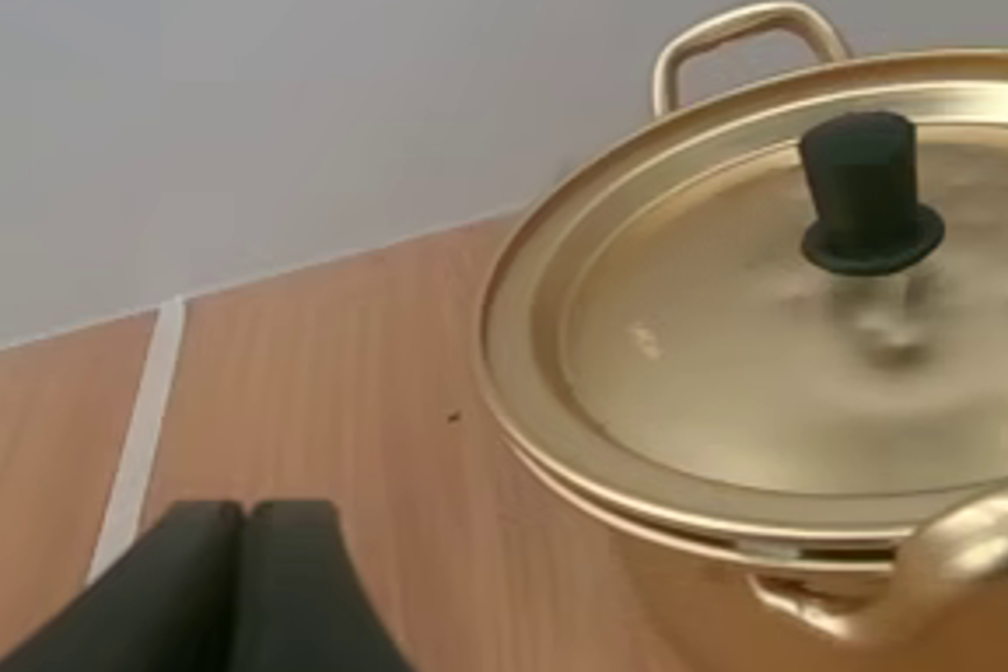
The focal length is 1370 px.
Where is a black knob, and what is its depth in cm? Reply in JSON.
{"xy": [862, 180], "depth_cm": 26.2}
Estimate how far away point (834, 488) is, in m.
0.231
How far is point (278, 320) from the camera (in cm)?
48.8
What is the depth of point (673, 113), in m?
0.350
